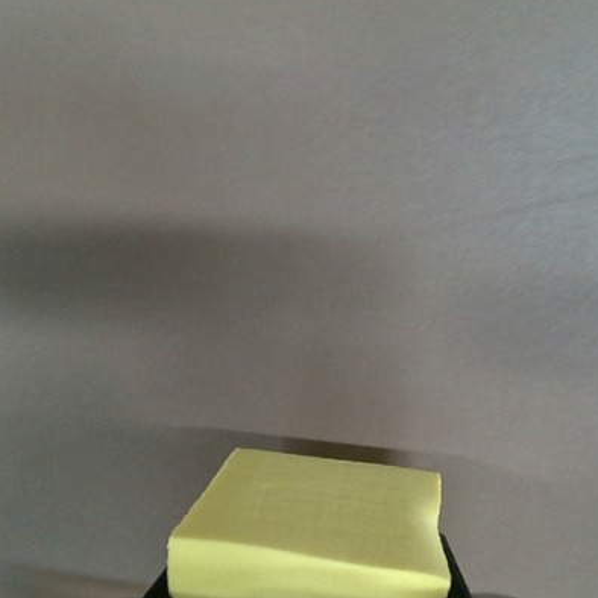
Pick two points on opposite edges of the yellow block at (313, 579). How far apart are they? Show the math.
Physical size ≈ 5.9 cm
Edges: (169, 579), (448, 579)
Size in the image = 448 − 169 = 279 px
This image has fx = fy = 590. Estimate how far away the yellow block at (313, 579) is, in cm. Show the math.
Depth = focal length × physical size / size in the image = 590 × 5.9 / 279 = 12.5 cm
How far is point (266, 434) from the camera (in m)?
0.197
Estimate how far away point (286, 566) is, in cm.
12.1
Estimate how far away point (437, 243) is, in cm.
18.3
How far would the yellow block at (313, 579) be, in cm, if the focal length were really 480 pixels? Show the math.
Depth = focal length × physical size / size in the image = 480 × 5.9 / 279 = 10.2 cm
